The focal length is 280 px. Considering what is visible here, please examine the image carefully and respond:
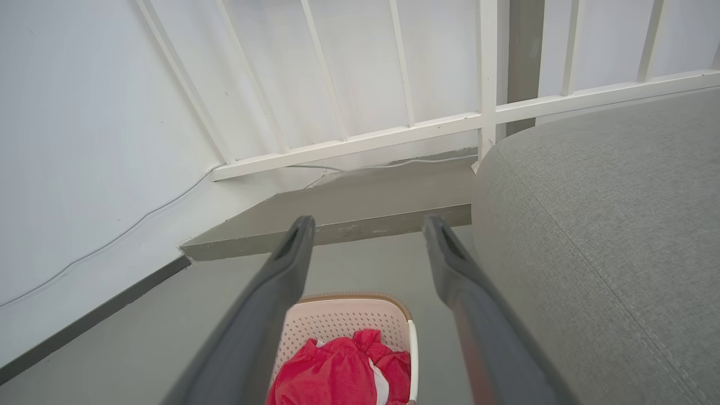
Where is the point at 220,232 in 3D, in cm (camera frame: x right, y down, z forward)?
(-48.0, 11.4, 93.6)

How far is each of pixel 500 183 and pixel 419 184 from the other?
0.461m

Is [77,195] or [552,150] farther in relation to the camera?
[77,195]

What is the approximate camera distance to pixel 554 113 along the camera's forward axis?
2.361 ft

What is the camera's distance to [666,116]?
0.339 m

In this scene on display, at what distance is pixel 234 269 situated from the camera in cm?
86.8

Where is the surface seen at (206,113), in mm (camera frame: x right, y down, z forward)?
(-454, -250, 804)

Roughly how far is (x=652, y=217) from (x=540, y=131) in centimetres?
22.5

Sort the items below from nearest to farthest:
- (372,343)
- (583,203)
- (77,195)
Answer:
1. (583,203)
2. (372,343)
3. (77,195)

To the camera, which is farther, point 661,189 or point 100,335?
point 100,335

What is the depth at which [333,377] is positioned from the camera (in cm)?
43.3

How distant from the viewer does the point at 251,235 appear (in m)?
0.868

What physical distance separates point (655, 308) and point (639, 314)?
1.0 centimetres

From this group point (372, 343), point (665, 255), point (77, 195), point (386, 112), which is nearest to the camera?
point (665, 255)

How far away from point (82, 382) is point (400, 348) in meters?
0.809

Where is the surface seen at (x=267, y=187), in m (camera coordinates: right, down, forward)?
(-0.354, -0.043, 1.050)

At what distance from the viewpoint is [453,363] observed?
1.590 ft

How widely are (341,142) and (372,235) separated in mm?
294

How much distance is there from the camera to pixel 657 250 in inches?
8.43

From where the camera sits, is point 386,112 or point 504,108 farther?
point 386,112

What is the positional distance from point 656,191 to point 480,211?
0.236m

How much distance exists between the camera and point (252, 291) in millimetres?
74

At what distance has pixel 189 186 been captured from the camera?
88.0cm
